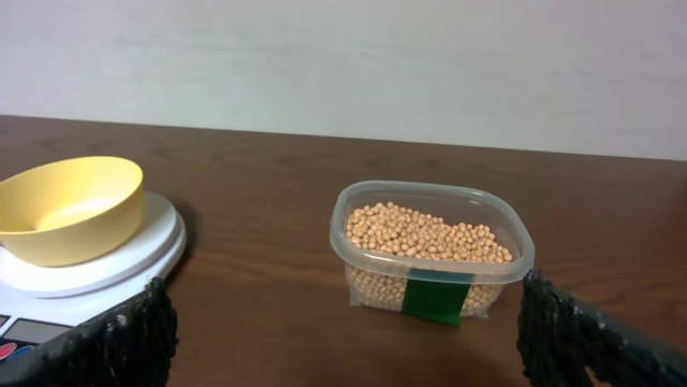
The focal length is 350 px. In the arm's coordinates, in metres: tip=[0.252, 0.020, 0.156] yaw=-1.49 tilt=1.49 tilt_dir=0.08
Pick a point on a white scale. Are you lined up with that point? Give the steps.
White scale: at (54, 297)
Spot straight below the gripper: below the picture
Gap right in the picture ≈ -0.220 m
Gap up in the picture ≈ 0.126 m
Picture right, in the arm's axes = (cos(yaw), sin(yaw)) = (cos(-1.49), sin(-1.49)) = (0.081, -0.997)
Picture up, in the arm's axes = (-sin(yaw), cos(yaw)) = (0.997, 0.081)
Move = gap right × picture right + gap up × picture up = -0.220 × (0.081, -0.997) + 0.126 × (0.997, 0.081) = (0.108, 0.230) m
Target = tip + move = (0.252, 0.020) + (0.108, 0.230) = (0.360, 0.250) m
Distance to move = √(0.108² + 0.230²) = 0.254 m
Lined up (within 0.02 m)? 0.254 ≥ 0.02, so no
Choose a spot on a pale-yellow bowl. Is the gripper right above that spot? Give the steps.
Pale-yellow bowl: at (72, 200)
Spot straight below the gripper: below the picture
Gap right in the picture ≈ -0.255 m
Gap up in the picture ≈ 0.217 m
Picture right, in the arm's axes = (cos(yaw), sin(yaw)) = (cos(-1.49), sin(-1.49)) = (0.081, -0.997)
Picture up, in the arm's axes = (-sin(yaw), cos(yaw)) = (0.997, 0.081)
Move = gap right × picture right + gap up × picture up = -0.255 × (0.081, -0.997) + 0.217 × (0.997, 0.081) = (0.196, 0.272) m
Target = tip + move = (0.252, 0.020) + (0.196, 0.272) = (0.448, 0.292) m
Distance to move = √(0.196² + 0.272²) = 0.335 m
Lined up (within 0.02 m)? 0.335 ≥ 0.02, so no
